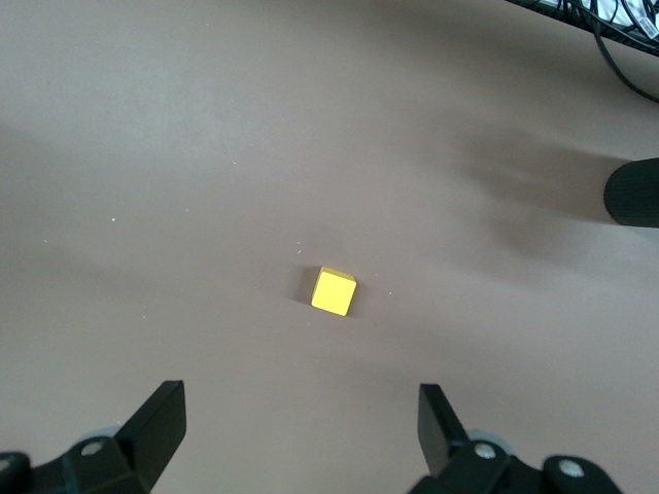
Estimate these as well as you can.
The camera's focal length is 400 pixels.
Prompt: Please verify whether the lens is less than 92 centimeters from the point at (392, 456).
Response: Yes

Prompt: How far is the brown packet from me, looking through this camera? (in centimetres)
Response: Not found

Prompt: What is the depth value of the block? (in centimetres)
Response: 53.7 centimeters

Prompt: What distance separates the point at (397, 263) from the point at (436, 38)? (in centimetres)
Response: 32.3 centimeters

